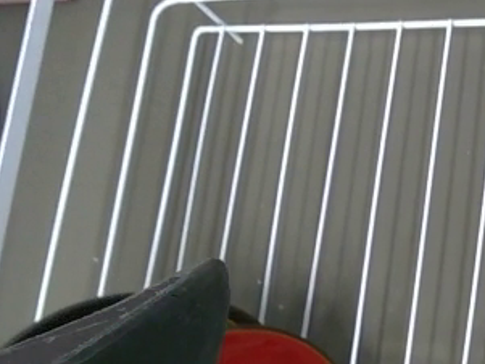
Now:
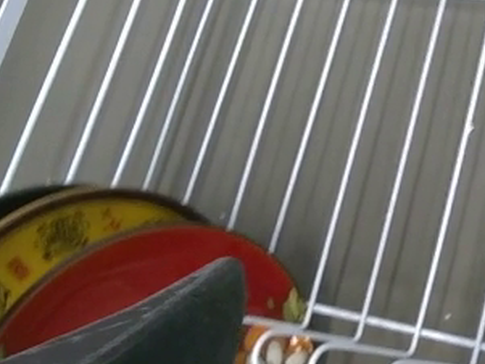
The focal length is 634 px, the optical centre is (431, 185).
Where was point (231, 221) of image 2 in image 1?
[266, 286]
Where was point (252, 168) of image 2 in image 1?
[279, 229]
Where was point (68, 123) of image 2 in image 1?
[102, 198]
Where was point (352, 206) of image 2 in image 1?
[382, 261]
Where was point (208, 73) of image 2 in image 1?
[225, 133]
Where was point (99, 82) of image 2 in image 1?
[124, 154]
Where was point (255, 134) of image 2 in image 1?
[278, 193]
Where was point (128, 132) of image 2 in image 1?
[158, 203]
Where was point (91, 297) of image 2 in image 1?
out of view
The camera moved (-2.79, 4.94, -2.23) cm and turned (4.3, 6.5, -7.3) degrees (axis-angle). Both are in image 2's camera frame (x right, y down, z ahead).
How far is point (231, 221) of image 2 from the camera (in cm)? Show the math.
Match in image 1: (266, 286)
Lens distortion: small
With the camera's turn undone = (266, 286) rotated by (-4.3, -6.5, 7.3) degrees = (168, 312)
Parallax in y = 312 - 221 = 91 px
Pixels from centre = 312 - 185 = 127 px
Depth = (focal length * move down - pixels from centre * move ahead) / parallax = (634 * 4.94 - 127 * (-2.23)) / 91 = (3131.96 - (-283.21)) / 91 = 3415.17 / 91 = 37.5 cm
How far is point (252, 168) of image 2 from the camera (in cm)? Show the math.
Match in image 1: (279, 229)
Lens distortion: small
With the camera's turn undone = (279, 229) rotated by (-4.3, -6.5, 7.3) degrees = (192, 254)
Parallax in y = 254 - 168 = 86 px
Pixels from centre = 254 - 185 = 69 px
Depth = (focal length * move down - pixels from centre * move ahead) / parallax = (634 * 4.94 - 69 * (-2.23)) / 86 = (3131.96 - (-153.87)) / 86 = 3285.83 / 86 = 38.2 cm
